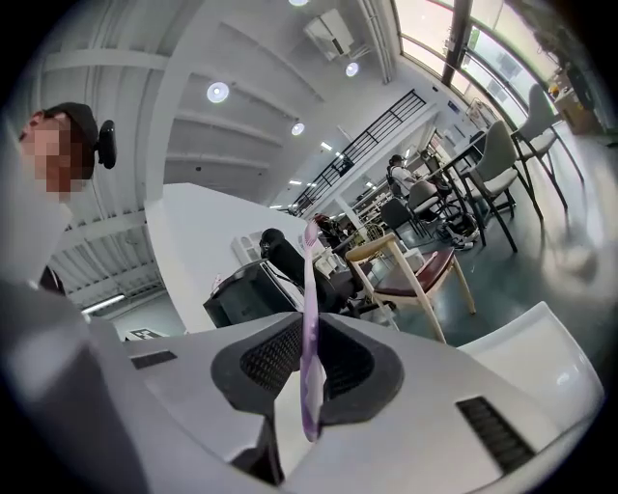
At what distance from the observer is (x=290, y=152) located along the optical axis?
592.6cm

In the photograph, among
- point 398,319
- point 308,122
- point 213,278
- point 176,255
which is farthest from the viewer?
point 308,122

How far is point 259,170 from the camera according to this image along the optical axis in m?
6.120

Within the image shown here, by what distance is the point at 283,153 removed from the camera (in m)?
6.011

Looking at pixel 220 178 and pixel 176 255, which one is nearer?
pixel 176 255

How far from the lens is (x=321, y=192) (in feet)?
20.880

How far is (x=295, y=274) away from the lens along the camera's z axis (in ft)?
3.526

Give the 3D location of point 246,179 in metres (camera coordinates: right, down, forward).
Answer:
(-2.919, -2.836, 6.085)

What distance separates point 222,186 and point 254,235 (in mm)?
4281

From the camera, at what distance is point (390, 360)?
0.053 meters

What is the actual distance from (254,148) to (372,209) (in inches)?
215.15

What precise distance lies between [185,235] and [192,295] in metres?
1.470

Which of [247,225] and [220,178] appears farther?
[220,178]

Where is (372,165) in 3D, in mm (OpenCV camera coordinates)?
(2274, -2817, 4791)

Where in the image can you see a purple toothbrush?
(310, 328)

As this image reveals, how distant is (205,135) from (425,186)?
239.65 inches

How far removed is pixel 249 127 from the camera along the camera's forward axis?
14.219ft

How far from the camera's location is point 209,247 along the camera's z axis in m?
2.269
